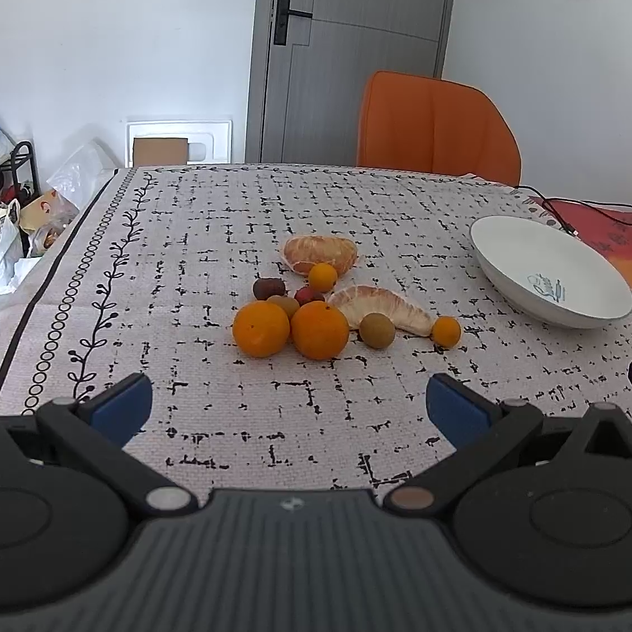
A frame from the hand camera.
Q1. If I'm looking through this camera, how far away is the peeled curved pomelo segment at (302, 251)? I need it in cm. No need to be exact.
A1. ~37 centimetres.

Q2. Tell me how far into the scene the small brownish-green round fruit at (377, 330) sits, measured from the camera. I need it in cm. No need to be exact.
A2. ~30 centimetres.

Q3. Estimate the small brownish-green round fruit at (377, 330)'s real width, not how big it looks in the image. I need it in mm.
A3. ~28 millimetres.

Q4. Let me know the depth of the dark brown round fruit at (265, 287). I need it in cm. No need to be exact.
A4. ~33 centimetres.

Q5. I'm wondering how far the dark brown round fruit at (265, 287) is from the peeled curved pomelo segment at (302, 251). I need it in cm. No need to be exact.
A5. ~6 centimetres.

